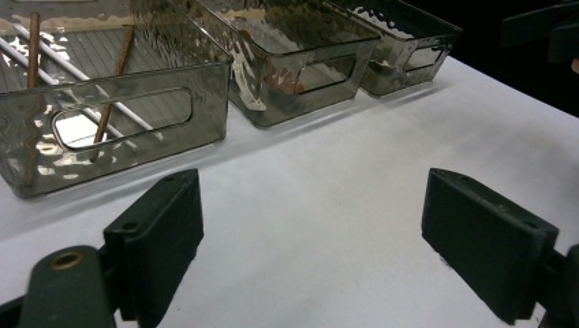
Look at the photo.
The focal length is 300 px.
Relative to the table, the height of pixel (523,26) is 12.4 centimeters.
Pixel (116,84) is 7.3 centimeters above the table.
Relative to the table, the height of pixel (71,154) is 2.9 centimeters.
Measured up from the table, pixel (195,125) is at 2.7 centimeters.
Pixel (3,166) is 3.1 centimeters above the table.
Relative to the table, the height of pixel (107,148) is 2.7 centimeters.
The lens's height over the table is 17.8 centimeters.
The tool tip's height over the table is 9.7 centimeters.
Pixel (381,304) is 0.0 centimeters above the table.
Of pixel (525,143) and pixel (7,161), pixel (7,161) is higher.
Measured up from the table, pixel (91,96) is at 6.8 centimeters.
